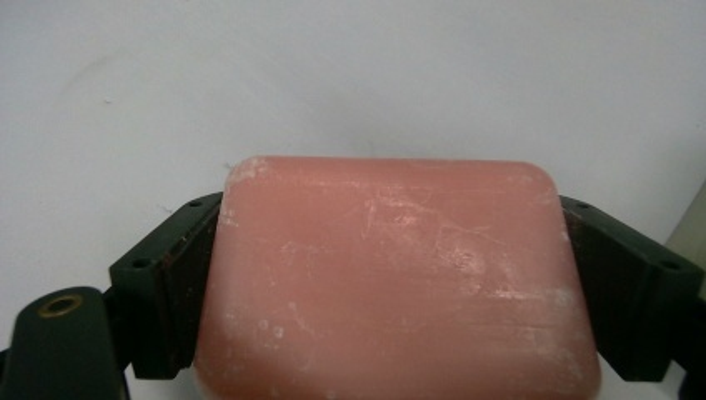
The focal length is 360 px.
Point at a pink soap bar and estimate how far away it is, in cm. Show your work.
Location: (395, 287)
Edges: (208, 276), (578, 282)
Size in pixels = sqrt((578 - 208)**2 + (282 - 276)**2) = 370 px
Physical size ~ 7.1 cm
Depth = focal length * physical size / size in pixels = 360 * 7.1 / 370 = 6.9 cm
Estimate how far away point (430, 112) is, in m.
0.123
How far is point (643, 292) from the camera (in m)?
0.064
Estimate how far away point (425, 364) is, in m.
0.061
